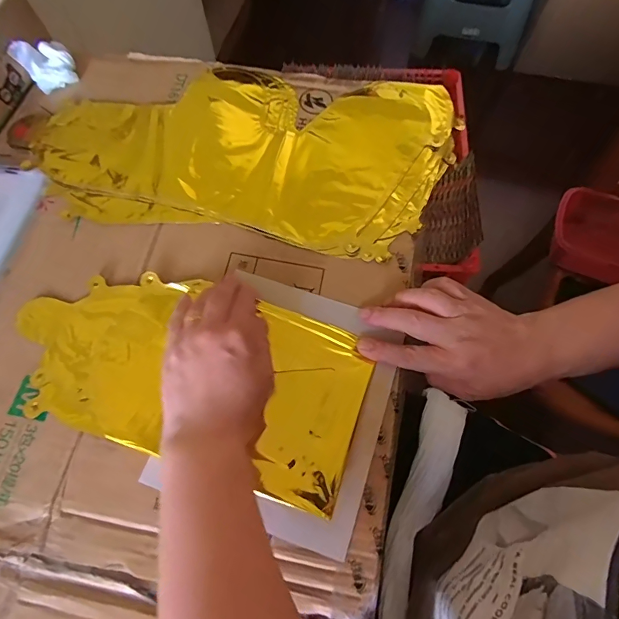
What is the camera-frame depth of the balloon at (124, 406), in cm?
34.4
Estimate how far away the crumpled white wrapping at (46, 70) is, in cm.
46.2
